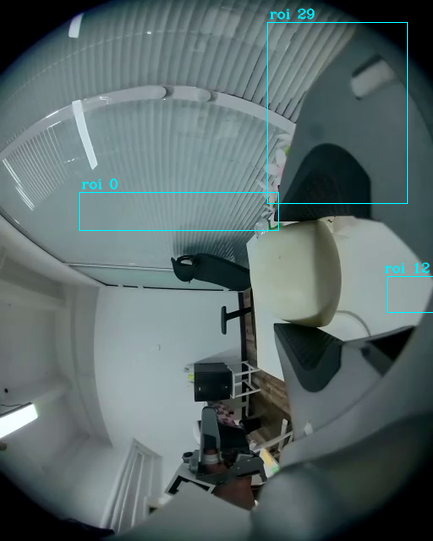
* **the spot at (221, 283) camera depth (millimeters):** 1044
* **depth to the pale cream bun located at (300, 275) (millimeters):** 62
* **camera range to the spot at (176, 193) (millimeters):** 441
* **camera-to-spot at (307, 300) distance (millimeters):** 60
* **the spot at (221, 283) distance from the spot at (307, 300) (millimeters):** 989
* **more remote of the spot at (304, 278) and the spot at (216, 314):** spot at (216, 314)
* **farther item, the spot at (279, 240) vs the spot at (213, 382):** spot at (213, 382)
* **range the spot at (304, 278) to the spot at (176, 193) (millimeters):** 522
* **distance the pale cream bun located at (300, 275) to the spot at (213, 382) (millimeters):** 1930
